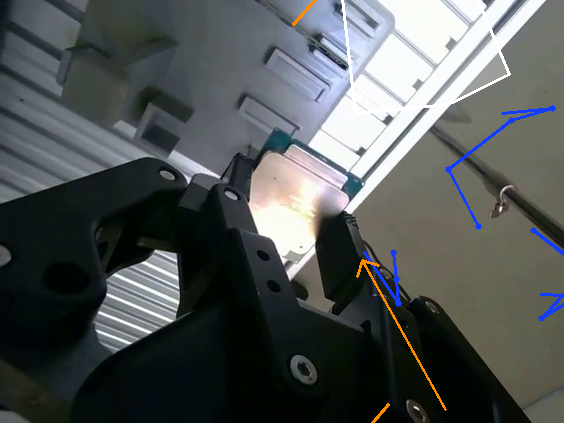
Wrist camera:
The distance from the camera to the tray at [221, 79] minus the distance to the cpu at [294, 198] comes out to 6.5 inches.
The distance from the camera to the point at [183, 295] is 3.8 inches.
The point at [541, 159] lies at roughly 49.0 inches from the camera.
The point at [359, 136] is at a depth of 13.6 inches.
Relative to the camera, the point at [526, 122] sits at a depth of 46.2 inches.
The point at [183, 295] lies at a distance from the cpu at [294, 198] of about 2.6 inches.
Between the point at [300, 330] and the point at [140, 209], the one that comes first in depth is the point at [300, 330].
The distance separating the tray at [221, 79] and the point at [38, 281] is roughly 11.1 inches.
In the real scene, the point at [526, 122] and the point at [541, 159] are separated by 6.7 inches, point to point.
